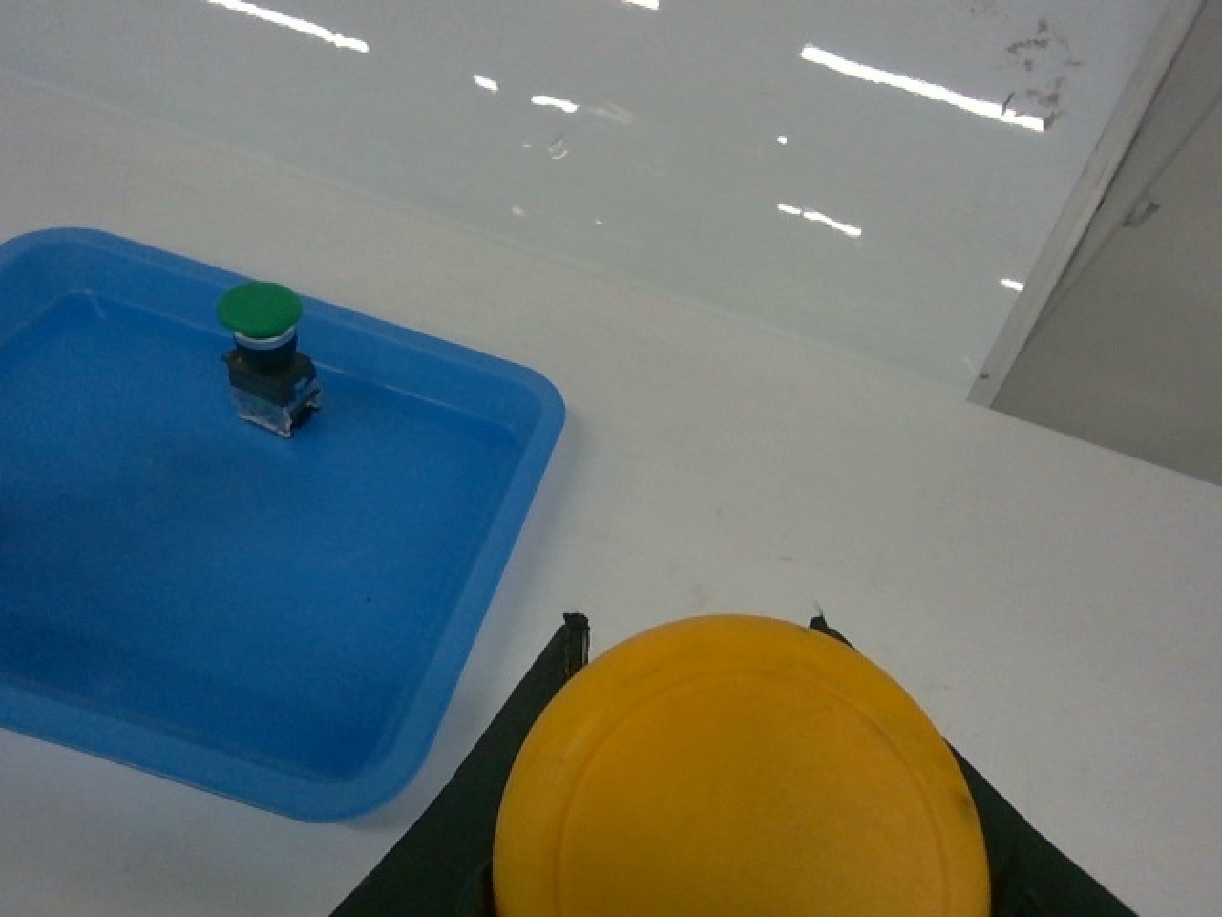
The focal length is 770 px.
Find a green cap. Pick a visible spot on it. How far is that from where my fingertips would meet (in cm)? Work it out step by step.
Where the fingertips would meet: at (691, 653), depth ≈ 10.1 cm
Green cap: at (256, 310), depth ≈ 35.6 cm
Forward = object depth - fingertip depth = 35.6 - 10.1 = 25.5 cm
Right of the fingertips ≈ -18.0 cm
Down from the fingertips ≈ -10.3 cm
Total distance = √(forward² + right² + down²) = √(25.5² + (-18.0)² + (-10.3)²) = 32.9 cm
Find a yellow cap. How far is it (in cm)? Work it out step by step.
Position in the image: (732, 765)
Edges: (516, 766), (955, 766)
Size in pixels = 955 - 516 = 439 px
Actual size ≈ 4.0 cm
Distance = focal length × actual size / size in pixels = 770 × 4.0 / 439 = 7.0 cm
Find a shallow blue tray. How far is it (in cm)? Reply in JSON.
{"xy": [243, 610], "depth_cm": 34.0}
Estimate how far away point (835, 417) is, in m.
0.521
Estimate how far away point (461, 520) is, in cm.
39.6
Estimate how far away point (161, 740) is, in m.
0.274
